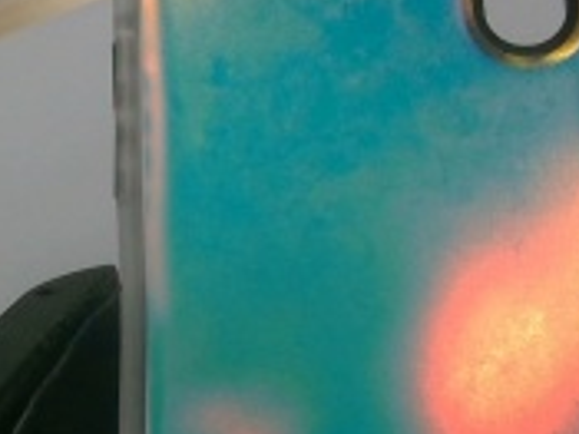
spatial distance the spot at (110, 399) to the spot at (501, 283) (centimeters) = 4.8
est. distance the spot at (504, 263) to the phone case at (385, 279) (centimeters) = 1.4
distance between the spot at (345, 54) and the spot at (216, 339) (centimeters) = 3.7
